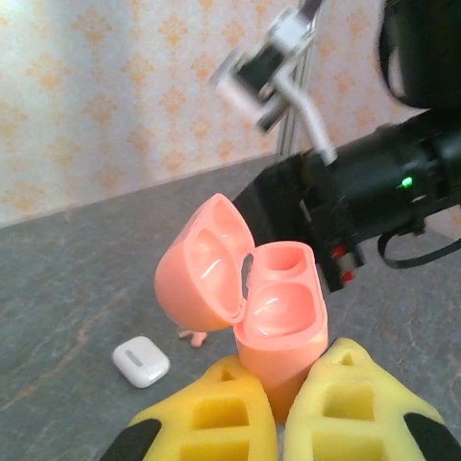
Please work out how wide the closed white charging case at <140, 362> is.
0.044 m

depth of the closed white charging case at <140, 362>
0.399 m

